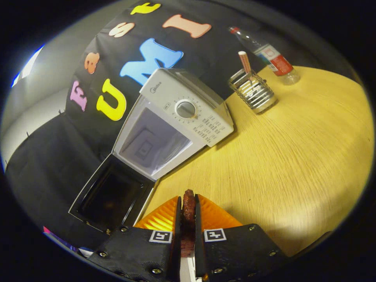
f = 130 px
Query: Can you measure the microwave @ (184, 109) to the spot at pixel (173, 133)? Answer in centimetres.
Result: About 10.0 cm.
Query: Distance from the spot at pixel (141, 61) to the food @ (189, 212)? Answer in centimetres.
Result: They're about 83.3 cm apart.
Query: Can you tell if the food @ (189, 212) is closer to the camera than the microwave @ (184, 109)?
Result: yes
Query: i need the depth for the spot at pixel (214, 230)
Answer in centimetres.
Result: 6.2 cm from the camera.
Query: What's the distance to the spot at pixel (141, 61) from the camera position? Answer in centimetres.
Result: It's 58.6 cm away.
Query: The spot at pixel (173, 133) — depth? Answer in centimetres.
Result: Close to 34.9 cm.
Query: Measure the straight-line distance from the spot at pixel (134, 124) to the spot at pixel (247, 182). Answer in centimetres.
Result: Approximately 30.8 cm.
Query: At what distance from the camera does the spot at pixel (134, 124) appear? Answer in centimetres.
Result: Depth: 32.5 cm.
